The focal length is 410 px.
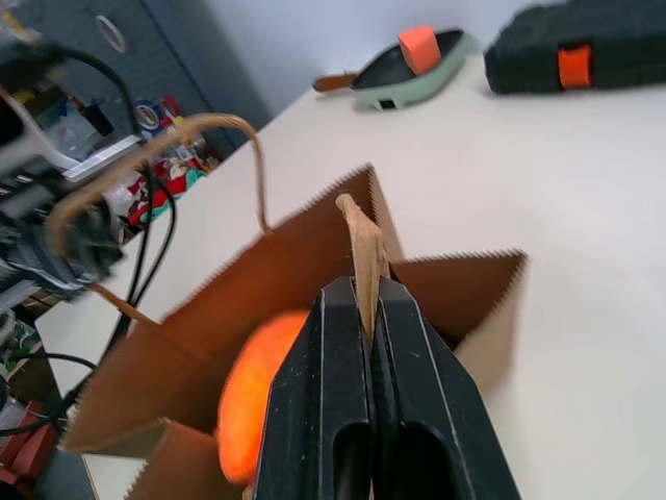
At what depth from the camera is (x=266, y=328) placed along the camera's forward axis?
0.857ft

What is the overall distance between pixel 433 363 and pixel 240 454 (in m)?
0.171

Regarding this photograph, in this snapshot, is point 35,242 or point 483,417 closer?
point 483,417

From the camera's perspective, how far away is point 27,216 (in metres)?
0.176

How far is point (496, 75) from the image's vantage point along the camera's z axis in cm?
49.3

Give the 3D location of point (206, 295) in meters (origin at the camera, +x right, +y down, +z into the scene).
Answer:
(-0.077, 0.029, 0.263)

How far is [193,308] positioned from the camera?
263 millimetres

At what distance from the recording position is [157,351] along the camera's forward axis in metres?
0.254

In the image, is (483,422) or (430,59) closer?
(483,422)

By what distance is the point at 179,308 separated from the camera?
0.855 ft

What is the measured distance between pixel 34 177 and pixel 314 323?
0.168m

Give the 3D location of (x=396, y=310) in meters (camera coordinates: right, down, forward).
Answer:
(0.012, 0.011, 0.072)

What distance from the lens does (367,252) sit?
8.2cm

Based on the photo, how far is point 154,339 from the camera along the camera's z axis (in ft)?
0.828

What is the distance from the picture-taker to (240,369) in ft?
0.779

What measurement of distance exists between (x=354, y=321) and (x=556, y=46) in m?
0.490

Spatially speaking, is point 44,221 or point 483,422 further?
point 44,221

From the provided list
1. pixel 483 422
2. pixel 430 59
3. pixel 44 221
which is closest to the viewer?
pixel 483 422

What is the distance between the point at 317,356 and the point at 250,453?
0.536ft

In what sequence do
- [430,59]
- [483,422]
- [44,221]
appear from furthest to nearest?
[430,59], [44,221], [483,422]

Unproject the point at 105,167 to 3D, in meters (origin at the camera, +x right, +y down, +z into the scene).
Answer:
(-0.102, -0.038, 0.188)

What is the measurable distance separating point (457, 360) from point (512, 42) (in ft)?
1.757

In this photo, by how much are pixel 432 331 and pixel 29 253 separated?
0.630 ft
